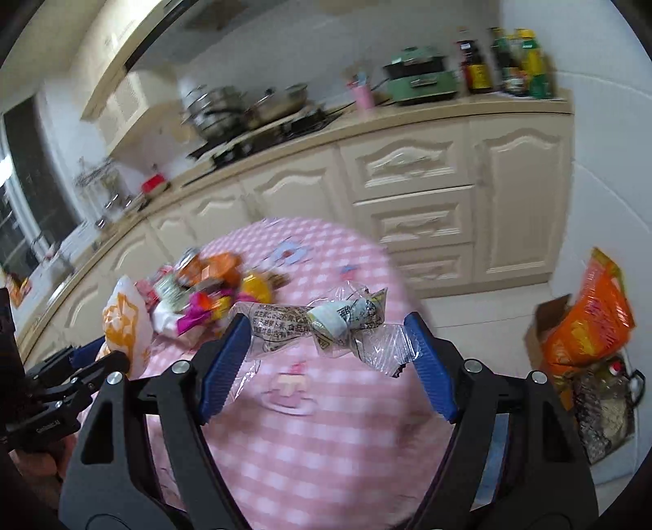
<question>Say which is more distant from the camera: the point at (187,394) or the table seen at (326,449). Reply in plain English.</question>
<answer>The table seen at (326,449) is farther.</answer>
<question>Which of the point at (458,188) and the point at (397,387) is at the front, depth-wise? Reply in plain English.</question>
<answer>The closer one is the point at (397,387).</answer>
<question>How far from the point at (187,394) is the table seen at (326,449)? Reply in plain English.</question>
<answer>It comes to 12.6 cm.</answer>
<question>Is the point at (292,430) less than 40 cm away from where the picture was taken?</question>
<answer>yes</answer>
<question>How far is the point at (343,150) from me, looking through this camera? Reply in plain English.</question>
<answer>Depth: 73.2 cm.</answer>
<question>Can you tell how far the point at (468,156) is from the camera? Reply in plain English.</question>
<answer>The point at (468,156) sits about 62.9 cm away.</answer>
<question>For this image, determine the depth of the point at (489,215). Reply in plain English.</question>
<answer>Around 72.4 cm.</answer>
